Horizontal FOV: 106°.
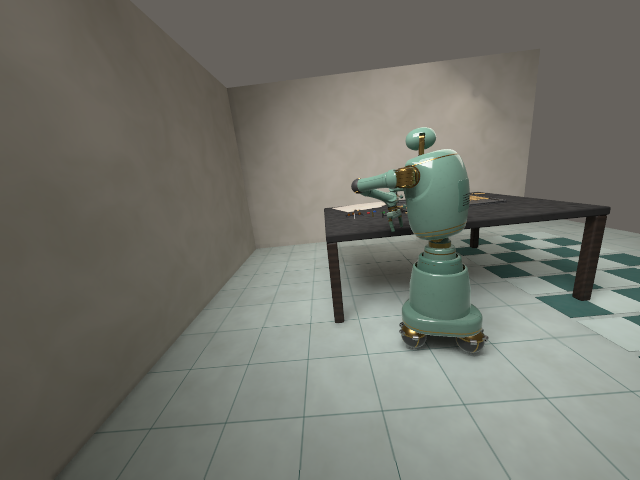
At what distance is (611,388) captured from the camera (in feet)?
3.939

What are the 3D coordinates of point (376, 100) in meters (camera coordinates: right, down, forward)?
(0.875, -2.161, 3.761)

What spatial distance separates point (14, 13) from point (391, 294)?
9.373 feet

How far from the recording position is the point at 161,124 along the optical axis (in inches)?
81.64

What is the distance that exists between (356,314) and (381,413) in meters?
0.881

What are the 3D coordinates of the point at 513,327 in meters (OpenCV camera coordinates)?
(1.351, 0.611, 1.695)

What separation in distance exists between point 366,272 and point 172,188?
2.156 meters

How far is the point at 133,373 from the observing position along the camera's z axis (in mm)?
1542

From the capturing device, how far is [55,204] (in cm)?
119.4

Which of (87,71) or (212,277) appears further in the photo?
(212,277)

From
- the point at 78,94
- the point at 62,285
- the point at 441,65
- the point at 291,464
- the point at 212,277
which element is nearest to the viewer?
the point at 291,464

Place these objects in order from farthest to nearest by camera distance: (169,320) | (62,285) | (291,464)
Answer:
(169,320) > (62,285) > (291,464)

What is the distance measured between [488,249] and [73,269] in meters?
3.933

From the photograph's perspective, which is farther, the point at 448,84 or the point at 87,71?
the point at 448,84

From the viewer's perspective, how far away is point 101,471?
3.564ft

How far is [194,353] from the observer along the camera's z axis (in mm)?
1795

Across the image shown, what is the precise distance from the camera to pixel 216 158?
310.5 centimetres

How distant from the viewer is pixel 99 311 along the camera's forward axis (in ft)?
4.466

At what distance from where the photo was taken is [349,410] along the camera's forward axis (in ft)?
4.059

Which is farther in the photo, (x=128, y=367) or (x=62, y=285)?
(x=128, y=367)

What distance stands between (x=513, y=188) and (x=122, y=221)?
525.0cm

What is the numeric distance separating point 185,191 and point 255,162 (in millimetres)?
1882

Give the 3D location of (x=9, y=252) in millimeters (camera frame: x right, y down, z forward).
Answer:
(-1284, 52, 1004)
